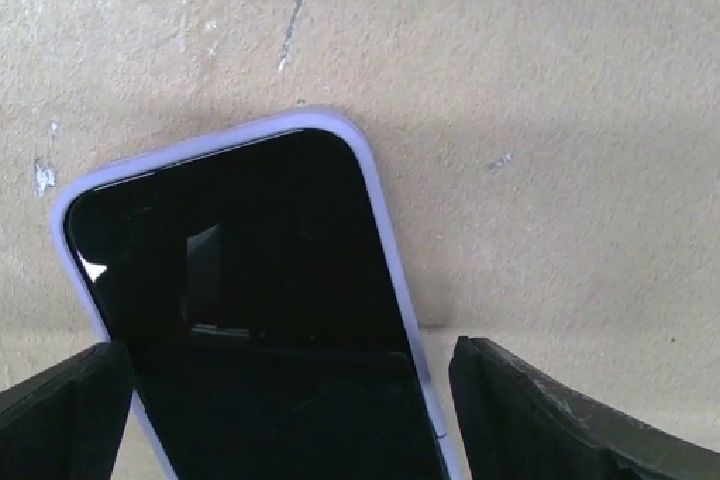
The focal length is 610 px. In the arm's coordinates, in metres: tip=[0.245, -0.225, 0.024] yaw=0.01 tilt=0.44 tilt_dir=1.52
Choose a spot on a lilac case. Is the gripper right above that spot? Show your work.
Lilac case: pixel (323, 118)
Where the gripper would land: (294, 347)
Offset right in the image ≈ 0.007 m
Offset up in the image ≈ 0.056 m
Image right, in the arm's axes = (cos(yaw), sin(yaw)) = (cos(0.01), sin(0.01)) = (1.000, 0.010)
Image up, in the arm's axes = (-sin(yaw), cos(yaw)) = (-0.010, 1.000)
Move = offset right × image right + offset up × image up = 0.007 × (1.000, 0.010) + 0.056 × (-0.010, 1.000) = (0.006, 0.056) m
Target = tip + move = (0.245, -0.225) + (0.006, 0.056) = (0.251, -0.169) m
Length of the move = √(0.006² + 0.056²) = 0.056 m
Lined up (within 0.02 m)? 0.056 ≥ 0.02, so no
